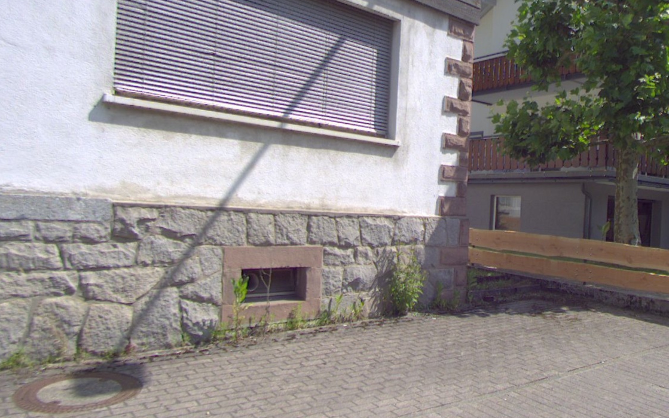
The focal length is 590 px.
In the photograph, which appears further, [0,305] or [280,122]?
[280,122]

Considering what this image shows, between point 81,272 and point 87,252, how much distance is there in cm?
16

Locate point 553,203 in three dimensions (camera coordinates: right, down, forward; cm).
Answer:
(482, -11, 1255)

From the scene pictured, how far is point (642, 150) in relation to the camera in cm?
968

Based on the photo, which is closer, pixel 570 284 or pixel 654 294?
pixel 654 294

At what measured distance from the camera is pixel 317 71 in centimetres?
623

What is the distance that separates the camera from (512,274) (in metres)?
8.83

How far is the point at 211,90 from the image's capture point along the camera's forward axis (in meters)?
5.59

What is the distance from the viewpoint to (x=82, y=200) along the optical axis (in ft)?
15.9

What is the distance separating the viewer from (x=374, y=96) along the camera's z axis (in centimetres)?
662

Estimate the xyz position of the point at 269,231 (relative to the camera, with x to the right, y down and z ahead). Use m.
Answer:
(-0.60, 0.20, 5.76)

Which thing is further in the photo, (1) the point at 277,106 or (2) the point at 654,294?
(2) the point at 654,294

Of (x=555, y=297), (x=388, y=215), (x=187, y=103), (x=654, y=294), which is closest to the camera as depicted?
(x=187, y=103)

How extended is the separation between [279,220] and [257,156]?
618mm

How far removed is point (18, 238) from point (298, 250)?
7.65ft

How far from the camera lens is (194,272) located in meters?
5.36

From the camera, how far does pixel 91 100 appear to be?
4936mm

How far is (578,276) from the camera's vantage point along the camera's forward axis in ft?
26.6

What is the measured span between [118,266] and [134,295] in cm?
27

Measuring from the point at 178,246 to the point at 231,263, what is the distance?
0.49 meters

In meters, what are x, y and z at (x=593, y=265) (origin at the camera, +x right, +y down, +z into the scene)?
(3.63, 0.77, 7.91)

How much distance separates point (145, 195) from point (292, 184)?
138cm

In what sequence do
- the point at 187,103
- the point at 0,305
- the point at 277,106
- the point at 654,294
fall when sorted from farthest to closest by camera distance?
the point at 654,294
the point at 277,106
the point at 187,103
the point at 0,305
